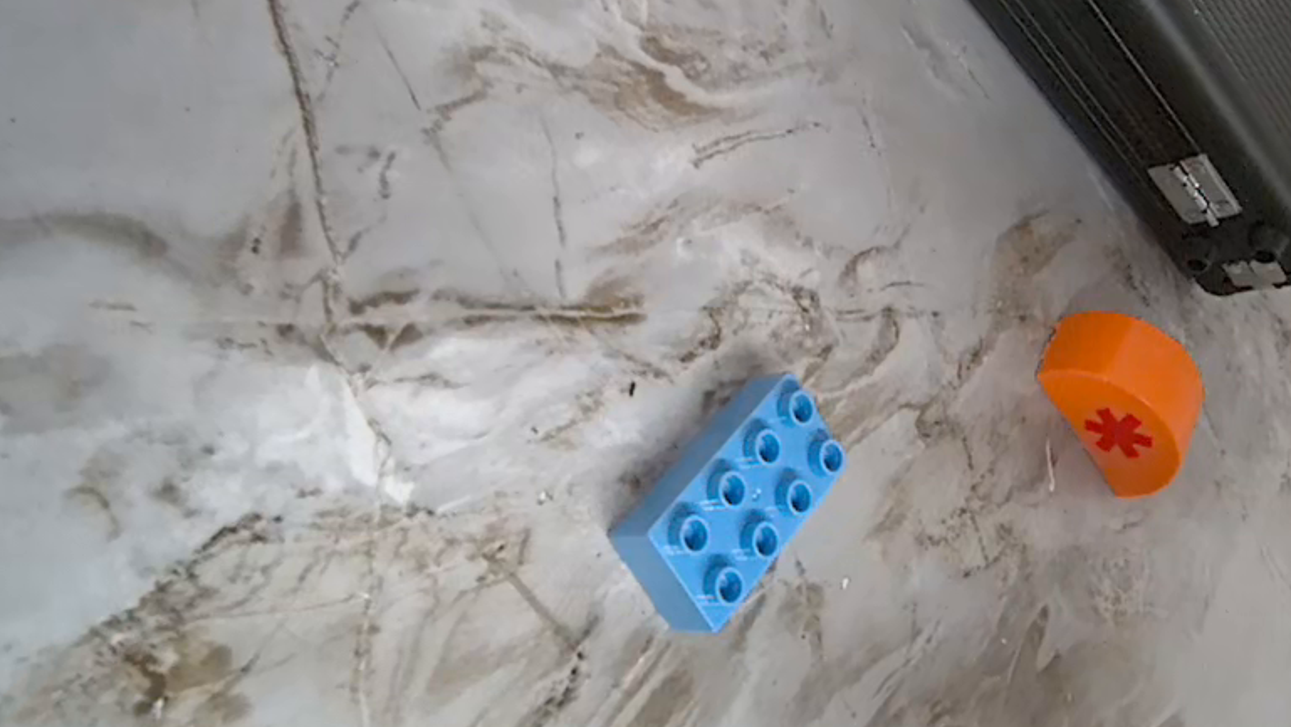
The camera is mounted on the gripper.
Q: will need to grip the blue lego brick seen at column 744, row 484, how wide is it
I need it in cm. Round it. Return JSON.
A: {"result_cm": 4}
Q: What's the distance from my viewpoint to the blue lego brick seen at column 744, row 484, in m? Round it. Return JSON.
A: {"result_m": 0.29}
